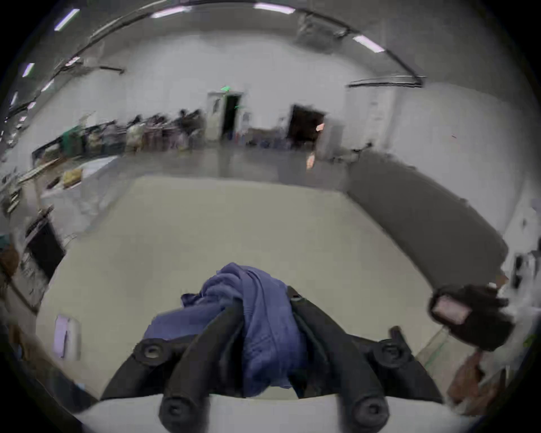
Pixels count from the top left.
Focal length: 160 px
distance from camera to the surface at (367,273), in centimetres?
Close to 66.7 centimetres.

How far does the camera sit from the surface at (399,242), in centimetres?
Its depth is about 90.4 centimetres.

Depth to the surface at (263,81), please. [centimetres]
477.0 centimetres.

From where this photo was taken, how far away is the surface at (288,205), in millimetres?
I'd estimate 1141 millimetres.

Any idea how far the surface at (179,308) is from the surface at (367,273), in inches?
My estimate is 32.0 inches.

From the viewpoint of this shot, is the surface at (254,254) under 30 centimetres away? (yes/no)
no

